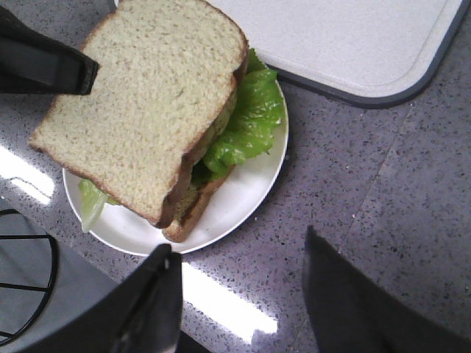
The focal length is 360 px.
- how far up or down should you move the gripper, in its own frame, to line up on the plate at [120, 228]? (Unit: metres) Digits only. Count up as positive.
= -0.07
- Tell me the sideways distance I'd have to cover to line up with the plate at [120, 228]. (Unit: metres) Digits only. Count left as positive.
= 0.09
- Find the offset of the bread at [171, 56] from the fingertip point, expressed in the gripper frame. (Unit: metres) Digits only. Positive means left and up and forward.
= (0.04, 0.06, 0.15)
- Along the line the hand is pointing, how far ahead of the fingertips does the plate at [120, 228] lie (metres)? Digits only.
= 0.15
